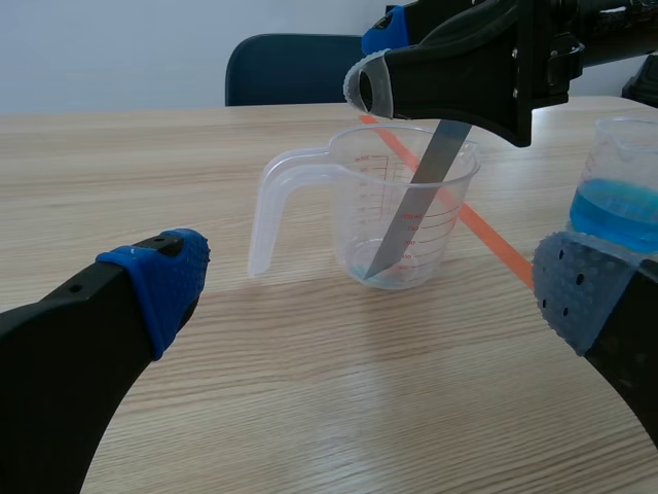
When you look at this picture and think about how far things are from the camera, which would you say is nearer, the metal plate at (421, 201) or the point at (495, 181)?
The metal plate at (421, 201).
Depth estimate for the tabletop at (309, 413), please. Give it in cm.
19.8 cm.
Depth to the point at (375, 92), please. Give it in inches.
6.9 in.
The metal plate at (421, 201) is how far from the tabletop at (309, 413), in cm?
12.5 cm.
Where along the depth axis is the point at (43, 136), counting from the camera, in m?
0.455 m.
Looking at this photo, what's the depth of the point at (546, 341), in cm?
24.7 cm.
